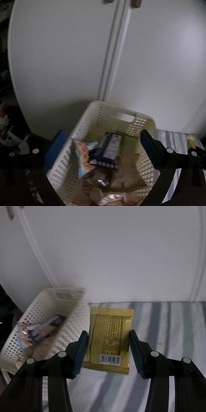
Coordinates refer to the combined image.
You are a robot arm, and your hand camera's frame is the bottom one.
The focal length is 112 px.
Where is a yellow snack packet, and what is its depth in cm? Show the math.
Pixel: (110, 338)
Opposite edges: (89, 338), (129, 342)
Apparent size = sqrt((129 - 89)^2 + (342 - 338)^2) = 40 px
Physical size: about 3.9 cm
Distance = focal length * physical size / apparent size = 112 * 3.9 / 40 = 10.9 cm
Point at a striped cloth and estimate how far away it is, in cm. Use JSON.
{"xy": [190, 338], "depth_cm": 20.0}
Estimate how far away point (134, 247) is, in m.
0.21
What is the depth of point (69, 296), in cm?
29.0
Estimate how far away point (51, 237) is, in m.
0.21
